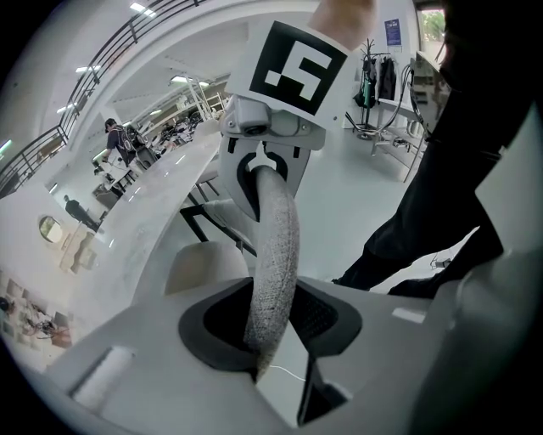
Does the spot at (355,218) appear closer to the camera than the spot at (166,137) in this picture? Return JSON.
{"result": true}

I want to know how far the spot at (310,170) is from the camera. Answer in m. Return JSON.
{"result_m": 1.40}

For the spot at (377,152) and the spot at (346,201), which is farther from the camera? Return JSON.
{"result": "spot at (377,152)"}

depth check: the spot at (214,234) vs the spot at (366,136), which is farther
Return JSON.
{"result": "spot at (366,136)"}

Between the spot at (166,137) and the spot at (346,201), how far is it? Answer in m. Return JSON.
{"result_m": 3.22}

